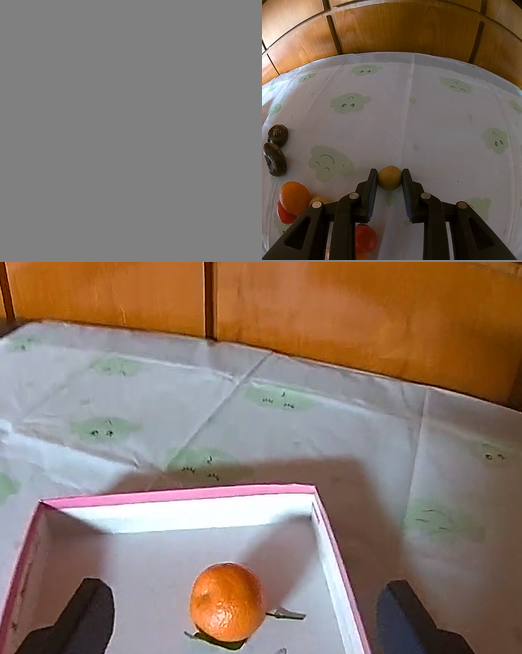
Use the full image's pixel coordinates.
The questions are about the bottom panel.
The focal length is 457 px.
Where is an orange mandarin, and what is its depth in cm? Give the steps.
Position in the image: (227, 601)
Opposite edges: (219, 563), (252, 635)
Apparent span = √((252 − 219)² + (635 − 563)²) = 79 px
True span ≈ 4.1 cm
Distance from the camera = focal length × true span ÷ apparent span = 457 × 4.1 ÷ 79 = 23.7 cm
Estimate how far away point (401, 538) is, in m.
0.300
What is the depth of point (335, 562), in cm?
24.9
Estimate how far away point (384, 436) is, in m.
0.391
